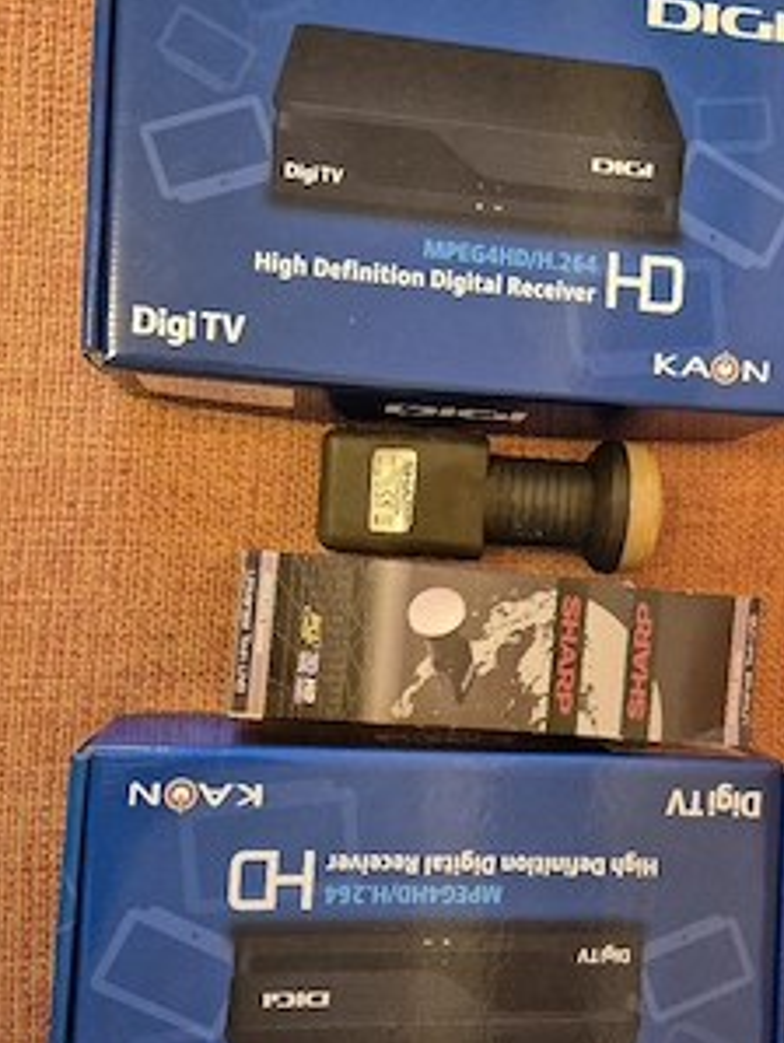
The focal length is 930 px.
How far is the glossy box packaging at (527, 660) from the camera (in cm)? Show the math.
Edges: (236, 633), (752, 670)
Real size: about 23.4 cm
Size in the image = sqrt((752 - 236)^2 + (670 - 633)^2) = 517 px
Distance = focal length * real size / size in the image = 930 * 23.4 / 517 = 42.1 cm
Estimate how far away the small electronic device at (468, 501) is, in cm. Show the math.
Edges: (320, 488), (662, 512)
Real size: about 15.6 cm
Size in the image = sqrt((662 - 320)^2 + (512 - 488)^2) = 343 px
Distance = focal length * real size / size in the image = 930 * 15.6 / 343 = 42.3 cm
